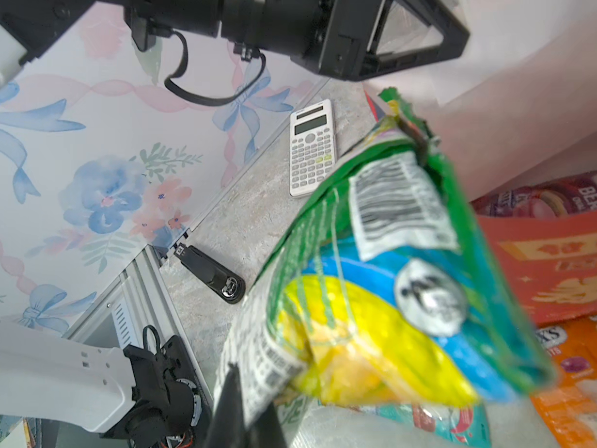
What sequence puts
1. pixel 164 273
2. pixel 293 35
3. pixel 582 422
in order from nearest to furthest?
pixel 293 35 < pixel 582 422 < pixel 164 273

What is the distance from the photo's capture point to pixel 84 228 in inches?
21.44

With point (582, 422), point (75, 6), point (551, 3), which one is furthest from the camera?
point (582, 422)

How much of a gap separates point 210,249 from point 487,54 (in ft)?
1.538

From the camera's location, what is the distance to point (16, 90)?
37.6 centimetres

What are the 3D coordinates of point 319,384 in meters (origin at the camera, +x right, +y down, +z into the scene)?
(0.004, 0.033, 0.077)

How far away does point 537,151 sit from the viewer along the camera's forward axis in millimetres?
329

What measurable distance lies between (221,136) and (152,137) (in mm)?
135

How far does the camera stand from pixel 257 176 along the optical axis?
23.44 inches

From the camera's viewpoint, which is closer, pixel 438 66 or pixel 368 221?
pixel 368 221

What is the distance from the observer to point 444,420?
1.114 feet

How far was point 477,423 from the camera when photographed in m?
0.339

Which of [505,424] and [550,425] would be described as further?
[505,424]

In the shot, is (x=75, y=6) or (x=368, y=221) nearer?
(x=368, y=221)

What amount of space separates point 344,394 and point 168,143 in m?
0.566

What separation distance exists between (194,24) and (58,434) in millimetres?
700

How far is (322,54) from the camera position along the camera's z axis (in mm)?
179

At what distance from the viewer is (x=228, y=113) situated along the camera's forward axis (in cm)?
59.8

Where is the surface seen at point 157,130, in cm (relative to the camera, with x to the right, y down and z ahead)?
(-24.7, -15.2, 52.8)

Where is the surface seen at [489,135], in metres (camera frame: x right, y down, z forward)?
(0.150, -0.069, 0.288)

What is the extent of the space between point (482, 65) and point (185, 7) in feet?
0.632

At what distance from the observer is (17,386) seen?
23.5 centimetres

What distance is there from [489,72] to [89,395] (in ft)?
1.344
